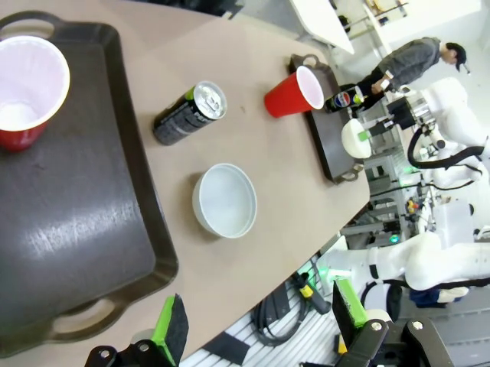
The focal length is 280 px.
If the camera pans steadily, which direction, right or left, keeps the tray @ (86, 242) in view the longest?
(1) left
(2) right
1
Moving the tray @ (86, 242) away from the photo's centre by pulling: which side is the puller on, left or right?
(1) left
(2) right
1
